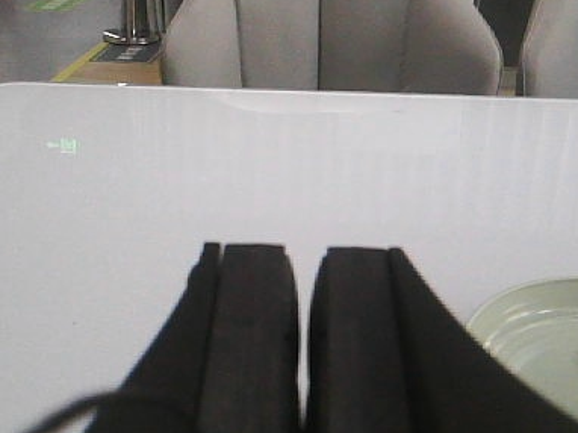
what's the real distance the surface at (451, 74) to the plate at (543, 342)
27.2 inches
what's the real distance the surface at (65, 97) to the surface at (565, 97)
27.9 inches
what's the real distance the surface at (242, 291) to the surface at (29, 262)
17.8 inches
